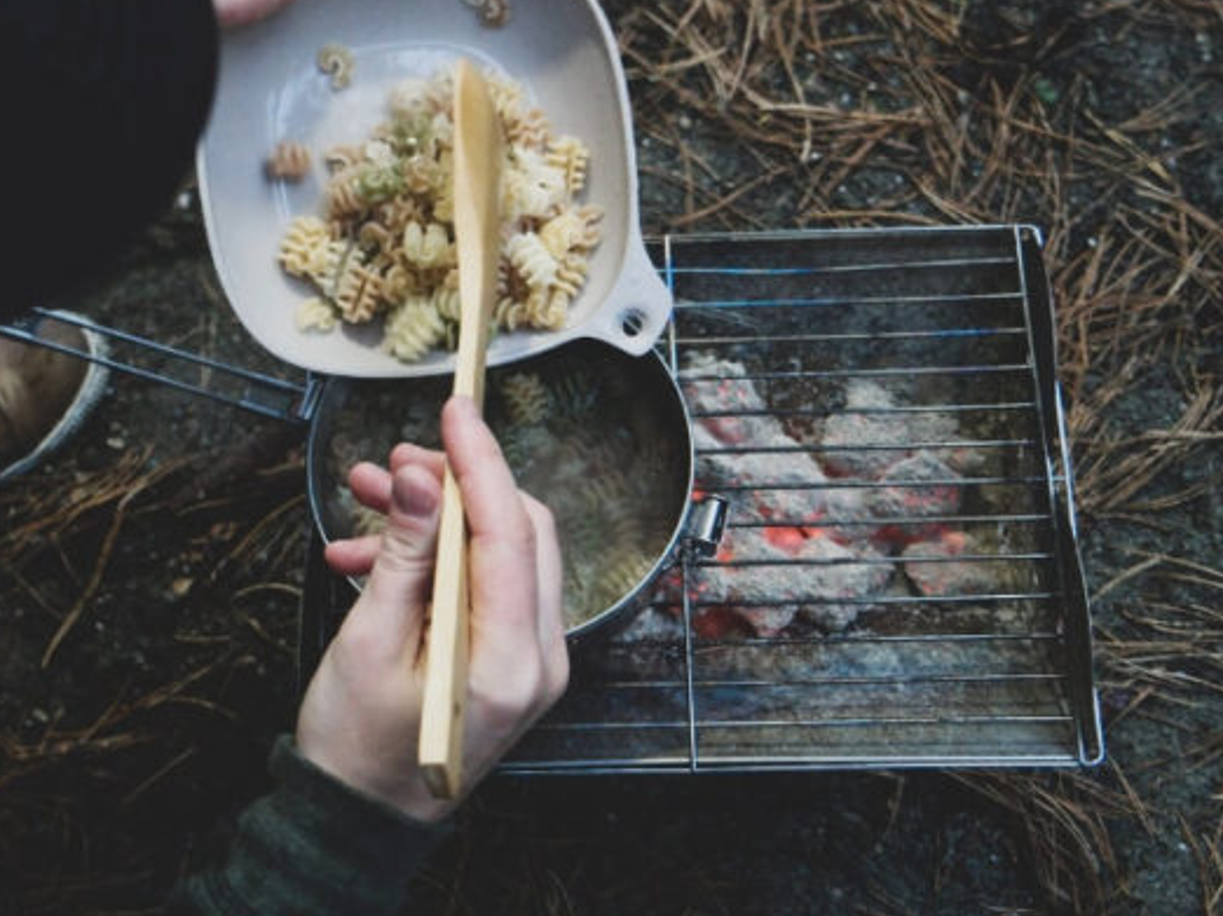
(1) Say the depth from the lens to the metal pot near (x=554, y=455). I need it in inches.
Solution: around 27.3 inches
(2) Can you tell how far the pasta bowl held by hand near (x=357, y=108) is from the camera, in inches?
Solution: around 28.0 inches
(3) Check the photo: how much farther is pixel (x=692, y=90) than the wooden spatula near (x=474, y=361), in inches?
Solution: around 10.3 inches
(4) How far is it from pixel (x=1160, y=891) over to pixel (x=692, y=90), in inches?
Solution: around 17.7 inches
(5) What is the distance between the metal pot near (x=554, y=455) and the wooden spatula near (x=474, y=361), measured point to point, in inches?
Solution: around 4.7 inches
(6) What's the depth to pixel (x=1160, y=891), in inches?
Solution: around 29.2 inches
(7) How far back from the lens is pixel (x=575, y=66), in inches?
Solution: around 27.4 inches
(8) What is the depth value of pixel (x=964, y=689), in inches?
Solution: around 28.0 inches
